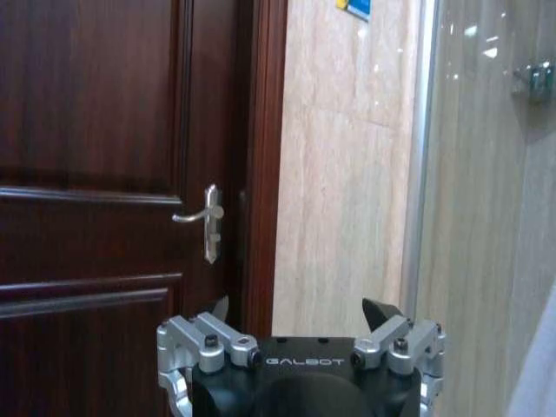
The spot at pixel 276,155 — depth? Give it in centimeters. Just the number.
66.0
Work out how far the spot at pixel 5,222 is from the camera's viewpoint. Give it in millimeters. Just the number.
529
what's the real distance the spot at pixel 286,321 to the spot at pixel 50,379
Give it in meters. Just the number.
0.509
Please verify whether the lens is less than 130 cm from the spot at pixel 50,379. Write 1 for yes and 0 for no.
1
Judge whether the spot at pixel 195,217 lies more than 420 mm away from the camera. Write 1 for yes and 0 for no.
1
